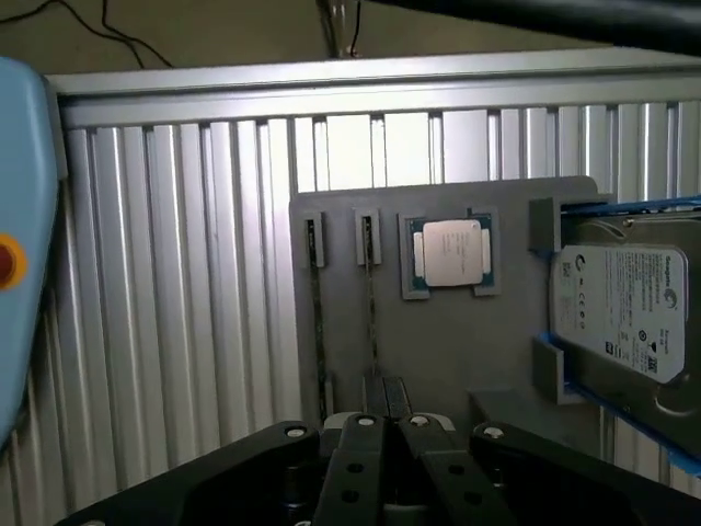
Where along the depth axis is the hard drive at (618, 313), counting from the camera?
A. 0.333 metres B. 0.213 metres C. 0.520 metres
B
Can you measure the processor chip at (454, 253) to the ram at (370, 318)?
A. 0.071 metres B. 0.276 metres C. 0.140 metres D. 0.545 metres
A
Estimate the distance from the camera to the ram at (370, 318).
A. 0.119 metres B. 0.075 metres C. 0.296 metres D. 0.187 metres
C
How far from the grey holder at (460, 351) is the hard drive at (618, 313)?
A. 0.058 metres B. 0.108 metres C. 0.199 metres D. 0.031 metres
B
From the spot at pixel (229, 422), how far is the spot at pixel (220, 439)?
0.015 metres.
